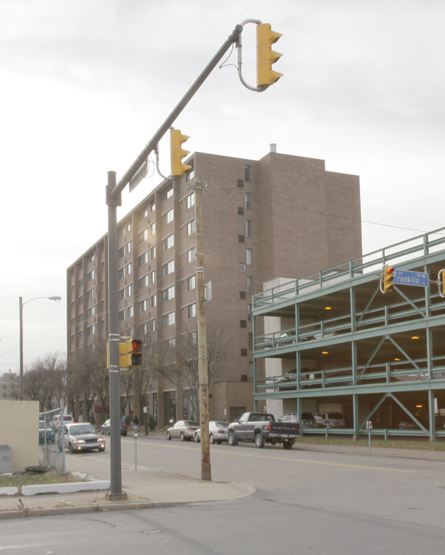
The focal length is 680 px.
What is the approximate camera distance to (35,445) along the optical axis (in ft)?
64.5

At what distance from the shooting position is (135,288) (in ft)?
258

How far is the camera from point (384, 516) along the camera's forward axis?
1099 cm

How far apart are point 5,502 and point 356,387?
88.9ft

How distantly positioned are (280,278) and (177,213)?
18803 mm

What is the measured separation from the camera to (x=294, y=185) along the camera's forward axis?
64.9 m

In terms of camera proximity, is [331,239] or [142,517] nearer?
[142,517]

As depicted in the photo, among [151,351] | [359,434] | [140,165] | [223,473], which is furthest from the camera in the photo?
[151,351]

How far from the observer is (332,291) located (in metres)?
40.1

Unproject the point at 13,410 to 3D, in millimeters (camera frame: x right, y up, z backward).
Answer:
(-6011, -3837, -19422)

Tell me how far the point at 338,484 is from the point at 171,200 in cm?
5536

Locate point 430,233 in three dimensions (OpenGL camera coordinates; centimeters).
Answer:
(979, 209, -3175)

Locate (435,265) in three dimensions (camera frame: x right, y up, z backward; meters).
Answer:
(10.58, 0.61, -33.62)

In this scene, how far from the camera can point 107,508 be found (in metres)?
12.2

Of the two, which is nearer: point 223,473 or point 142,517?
point 142,517

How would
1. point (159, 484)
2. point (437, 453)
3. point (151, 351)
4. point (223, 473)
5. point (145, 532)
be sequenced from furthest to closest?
point (151, 351), point (437, 453), point (223, 473), point (159, 484), point (145, 532)

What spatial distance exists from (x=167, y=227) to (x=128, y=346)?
57925mm

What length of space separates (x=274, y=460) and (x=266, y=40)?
19.9 m

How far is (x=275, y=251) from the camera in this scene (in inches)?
2462

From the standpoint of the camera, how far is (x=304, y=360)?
165ft

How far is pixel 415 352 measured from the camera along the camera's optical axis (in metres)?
48.2

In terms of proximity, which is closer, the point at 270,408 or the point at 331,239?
the point at 270,408

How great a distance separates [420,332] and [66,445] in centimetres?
1982
